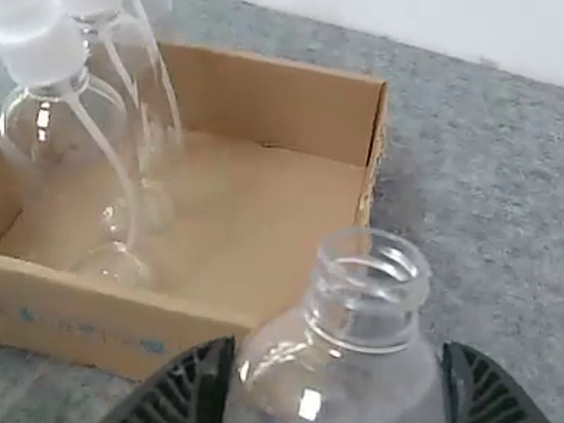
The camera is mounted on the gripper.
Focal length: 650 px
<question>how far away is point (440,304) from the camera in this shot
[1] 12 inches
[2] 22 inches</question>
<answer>1</answer>
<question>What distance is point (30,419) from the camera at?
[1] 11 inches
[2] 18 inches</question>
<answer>1</answer>
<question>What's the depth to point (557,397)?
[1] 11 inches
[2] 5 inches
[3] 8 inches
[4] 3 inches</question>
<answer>1</answer>
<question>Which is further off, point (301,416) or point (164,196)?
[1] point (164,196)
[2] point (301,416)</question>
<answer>1</answer>
